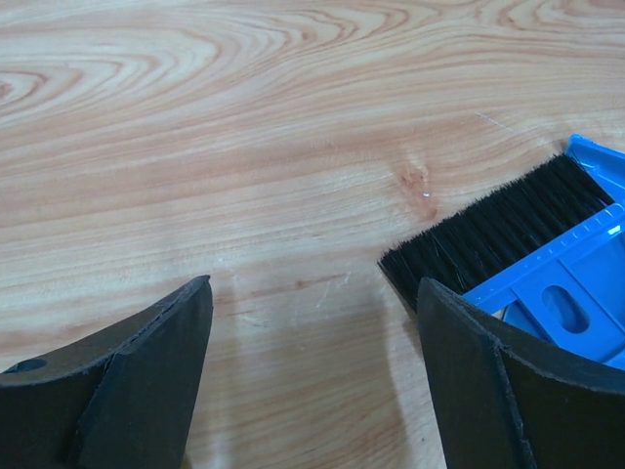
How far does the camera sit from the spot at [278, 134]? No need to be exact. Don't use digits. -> Eight inches
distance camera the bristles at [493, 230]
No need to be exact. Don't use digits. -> Seven inches
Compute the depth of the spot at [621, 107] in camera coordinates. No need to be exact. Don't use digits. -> Eight inches
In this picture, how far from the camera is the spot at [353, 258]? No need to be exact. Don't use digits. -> Seven inches
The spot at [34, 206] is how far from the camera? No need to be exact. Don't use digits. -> Seven inches
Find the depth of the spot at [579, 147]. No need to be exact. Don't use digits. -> Eight inches
